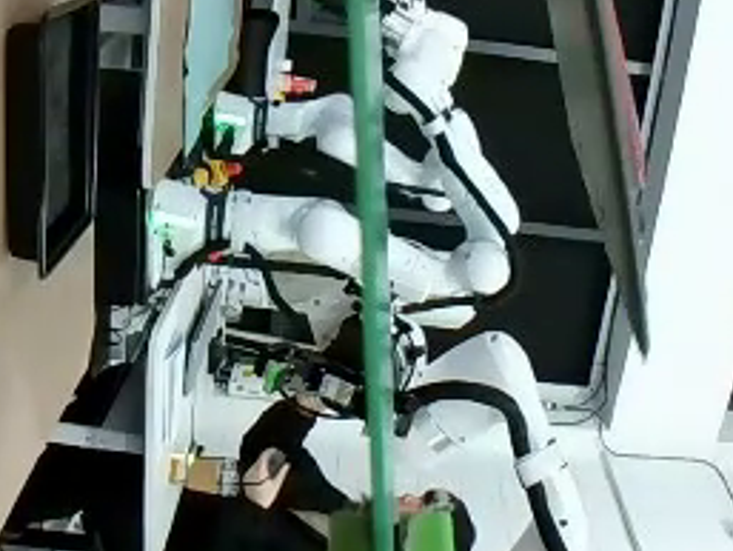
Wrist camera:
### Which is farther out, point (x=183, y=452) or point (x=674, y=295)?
point (x=674, y=295)

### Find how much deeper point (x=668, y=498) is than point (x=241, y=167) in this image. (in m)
2.49

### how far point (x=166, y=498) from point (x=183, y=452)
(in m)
0.21

